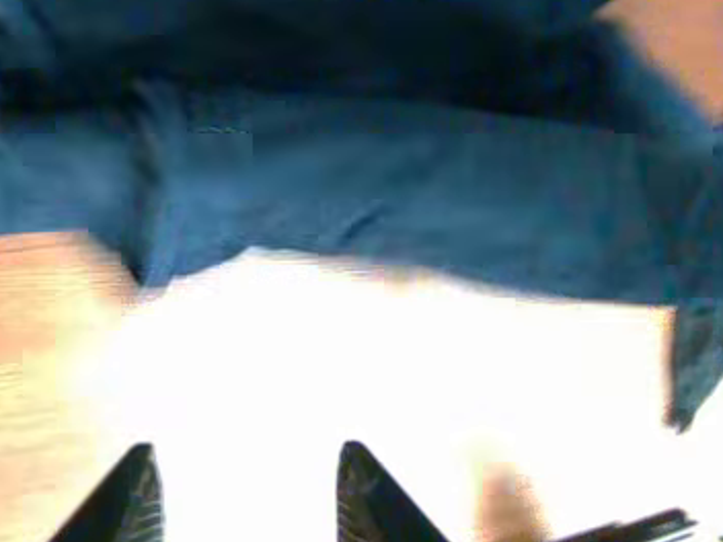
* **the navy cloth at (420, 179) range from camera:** 29.0 centimetres
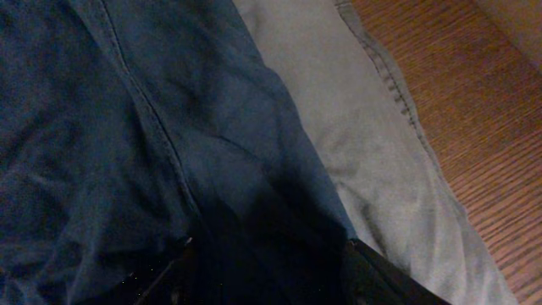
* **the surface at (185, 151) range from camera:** 9.5 centimetres
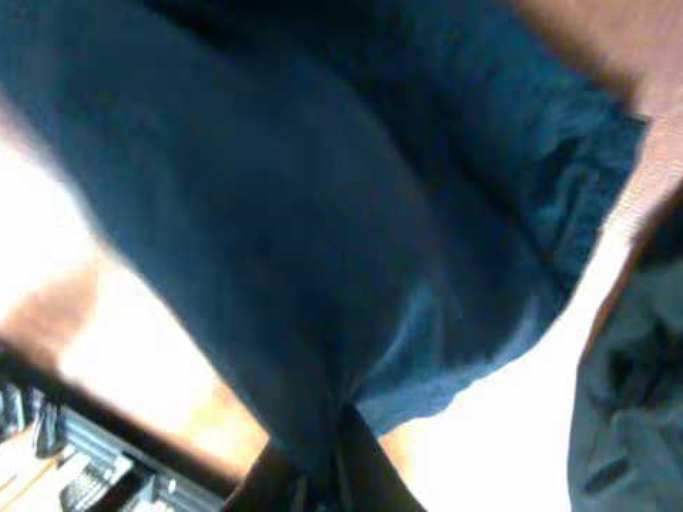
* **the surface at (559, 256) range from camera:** 23.3 centimetres
